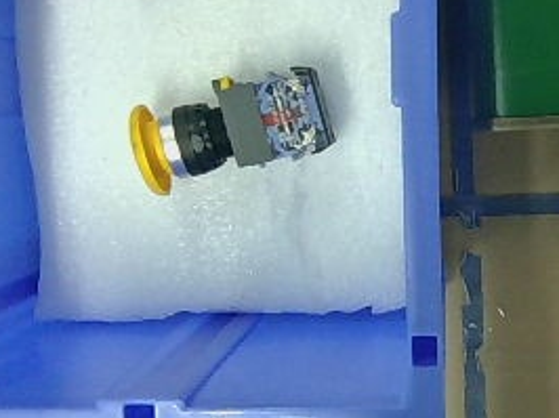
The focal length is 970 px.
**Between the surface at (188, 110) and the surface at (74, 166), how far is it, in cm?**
About 6.5 centimeters apart.

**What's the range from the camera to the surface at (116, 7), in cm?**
The surface at (116, 7) sits about 43.1 centimeters away.

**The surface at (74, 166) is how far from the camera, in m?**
It's about 0.439 meters away.

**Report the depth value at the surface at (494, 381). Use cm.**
I'd say 45.1 centimeters.

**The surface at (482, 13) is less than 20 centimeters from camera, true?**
no

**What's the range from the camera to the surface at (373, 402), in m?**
Around 0.327 meters.

